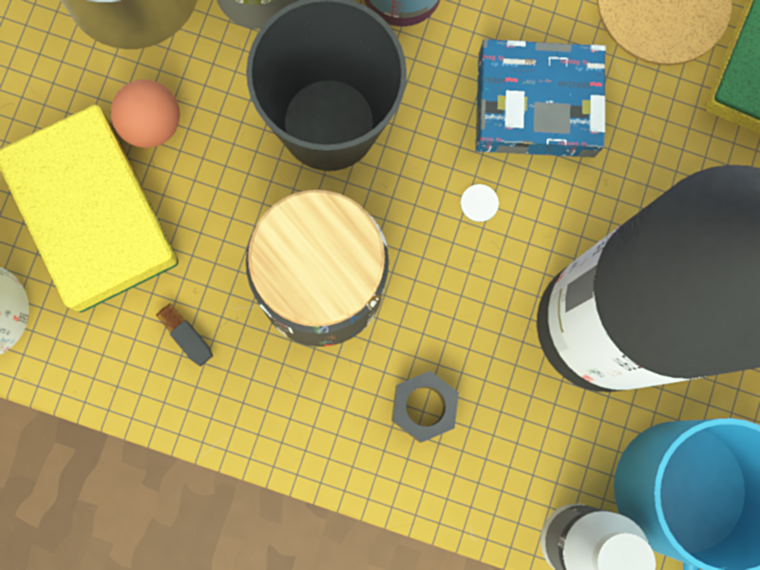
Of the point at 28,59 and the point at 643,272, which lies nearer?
the point at 643,272

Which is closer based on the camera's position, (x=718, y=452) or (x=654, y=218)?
(x=654, y=218)

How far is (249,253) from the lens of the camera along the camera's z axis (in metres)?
0.56

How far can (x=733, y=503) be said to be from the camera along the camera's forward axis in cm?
65.1

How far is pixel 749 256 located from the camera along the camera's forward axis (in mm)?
388

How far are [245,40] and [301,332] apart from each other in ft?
0.74

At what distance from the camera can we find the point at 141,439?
2.127 feet

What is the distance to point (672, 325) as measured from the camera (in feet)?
1.41

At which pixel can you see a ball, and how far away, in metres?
(145, 113), 0.636 metres

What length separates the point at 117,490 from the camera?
140.2cm

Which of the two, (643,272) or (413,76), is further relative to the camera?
(413,76)

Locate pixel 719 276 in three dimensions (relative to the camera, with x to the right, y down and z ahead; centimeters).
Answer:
(13.2, -0.3, 40.1)

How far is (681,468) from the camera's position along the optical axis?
0.65 meters

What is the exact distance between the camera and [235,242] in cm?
66.8

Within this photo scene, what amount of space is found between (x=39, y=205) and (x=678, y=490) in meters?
0.44

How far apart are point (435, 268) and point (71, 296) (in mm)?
228

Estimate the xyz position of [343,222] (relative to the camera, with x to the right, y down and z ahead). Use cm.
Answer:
(-2.0, -3.4, 55.8)

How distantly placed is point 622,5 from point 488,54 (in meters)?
0.11

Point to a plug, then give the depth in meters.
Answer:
[185, 335], 0.647 meters
